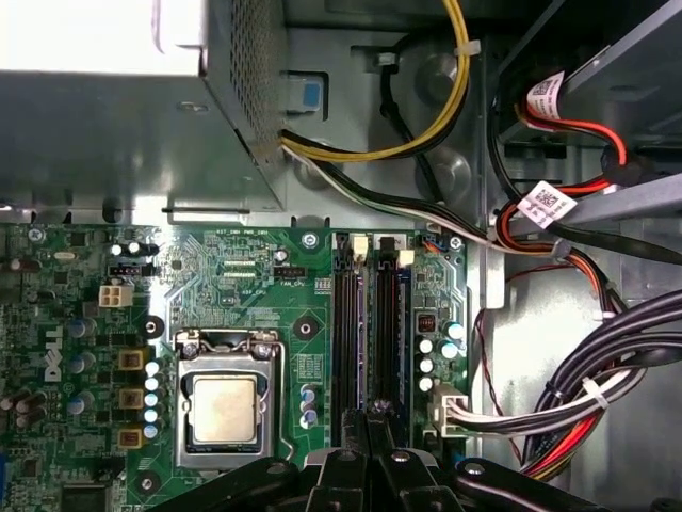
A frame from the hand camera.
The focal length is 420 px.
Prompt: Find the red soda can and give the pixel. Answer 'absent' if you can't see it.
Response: absent

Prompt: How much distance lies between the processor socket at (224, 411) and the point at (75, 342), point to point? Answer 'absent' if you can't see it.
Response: 80 millimetres

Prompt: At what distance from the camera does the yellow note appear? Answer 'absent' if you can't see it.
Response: absent

